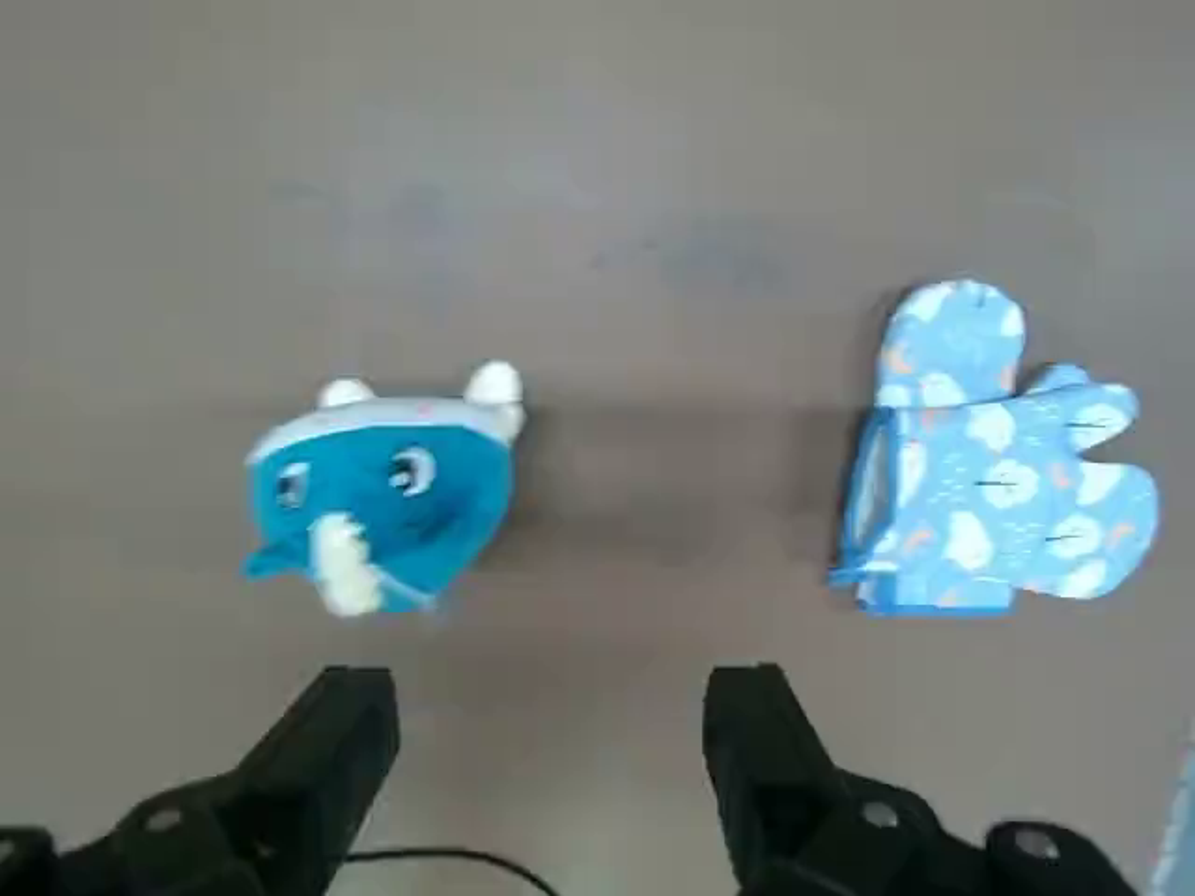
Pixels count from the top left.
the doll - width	0.14m
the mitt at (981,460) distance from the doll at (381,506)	0.42m
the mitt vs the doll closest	the doll
